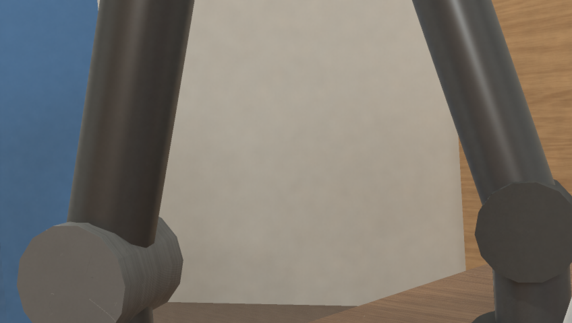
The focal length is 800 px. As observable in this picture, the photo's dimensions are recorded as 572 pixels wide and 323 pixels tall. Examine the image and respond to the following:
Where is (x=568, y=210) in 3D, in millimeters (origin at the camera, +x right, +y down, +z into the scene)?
(207, 36, 582)

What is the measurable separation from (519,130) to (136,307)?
0.313 metres

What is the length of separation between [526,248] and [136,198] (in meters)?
0.291

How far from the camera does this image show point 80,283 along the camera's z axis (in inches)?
19.50

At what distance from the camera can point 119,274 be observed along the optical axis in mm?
486

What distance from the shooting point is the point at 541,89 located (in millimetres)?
2836

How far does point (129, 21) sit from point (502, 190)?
11.80 inches

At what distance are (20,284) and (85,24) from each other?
0.969 meters

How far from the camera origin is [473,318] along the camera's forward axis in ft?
2.583

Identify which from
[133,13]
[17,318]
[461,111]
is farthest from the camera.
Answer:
[17,318]

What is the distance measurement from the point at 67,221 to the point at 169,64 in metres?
0.123

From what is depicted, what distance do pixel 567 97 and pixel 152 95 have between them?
8.255 ft

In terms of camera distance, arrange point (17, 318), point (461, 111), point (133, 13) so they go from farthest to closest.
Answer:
point (17, 318) > point (461, 111) > point (133, 13)

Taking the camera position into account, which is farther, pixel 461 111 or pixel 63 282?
pixel 461 111

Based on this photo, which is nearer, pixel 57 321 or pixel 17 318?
pixel 57 321

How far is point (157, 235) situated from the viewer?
0.545m

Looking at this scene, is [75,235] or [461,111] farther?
[461,111]

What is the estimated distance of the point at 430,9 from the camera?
24.36 inches

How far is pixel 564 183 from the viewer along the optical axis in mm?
2805

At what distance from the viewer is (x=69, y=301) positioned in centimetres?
49.9

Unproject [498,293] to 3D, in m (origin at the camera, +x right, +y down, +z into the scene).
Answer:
(0.168, 0.104, 0.627)

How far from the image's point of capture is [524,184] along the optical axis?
0.590 m

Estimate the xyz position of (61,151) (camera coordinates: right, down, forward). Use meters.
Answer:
(-0.386, -0.018, 1.370)
